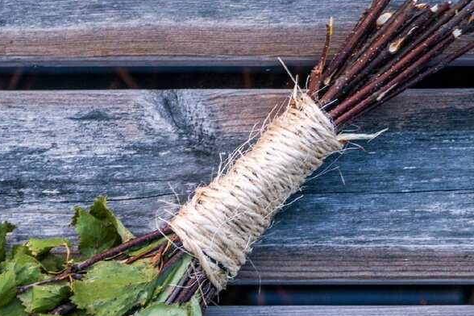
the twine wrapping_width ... 31 mm.
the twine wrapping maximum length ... 95 mm.
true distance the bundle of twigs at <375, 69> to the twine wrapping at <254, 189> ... 89 mm.
